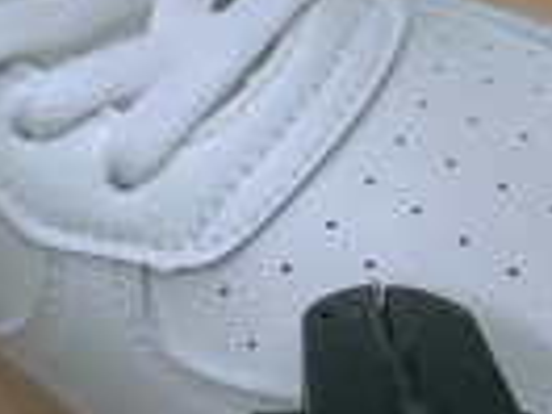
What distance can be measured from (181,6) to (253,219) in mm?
45

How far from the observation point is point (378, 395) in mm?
83

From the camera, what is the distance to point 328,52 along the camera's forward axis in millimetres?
146

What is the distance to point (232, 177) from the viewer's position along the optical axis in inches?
5.15

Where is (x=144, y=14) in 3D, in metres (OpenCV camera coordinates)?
(-0.022, -0.032, 0.160)

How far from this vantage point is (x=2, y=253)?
0.491ft

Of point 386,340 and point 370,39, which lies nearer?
point 386,340

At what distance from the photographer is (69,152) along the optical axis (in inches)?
5.39

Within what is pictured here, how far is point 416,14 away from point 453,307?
70 mm

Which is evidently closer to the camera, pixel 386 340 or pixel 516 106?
pixel 386 340

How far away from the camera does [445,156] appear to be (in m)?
0.13

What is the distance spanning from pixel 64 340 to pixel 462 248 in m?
0.06

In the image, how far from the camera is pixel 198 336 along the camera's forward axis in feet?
0.39

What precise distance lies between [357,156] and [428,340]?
4.5 cm

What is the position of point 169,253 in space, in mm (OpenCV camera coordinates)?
(-14, 7, 125)

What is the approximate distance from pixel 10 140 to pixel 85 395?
4.1 cm

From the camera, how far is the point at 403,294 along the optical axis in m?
0.11

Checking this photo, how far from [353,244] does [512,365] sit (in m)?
0.03

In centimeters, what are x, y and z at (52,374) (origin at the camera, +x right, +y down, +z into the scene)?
(-3.7, 2.8, 15.1)

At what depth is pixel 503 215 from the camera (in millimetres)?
122
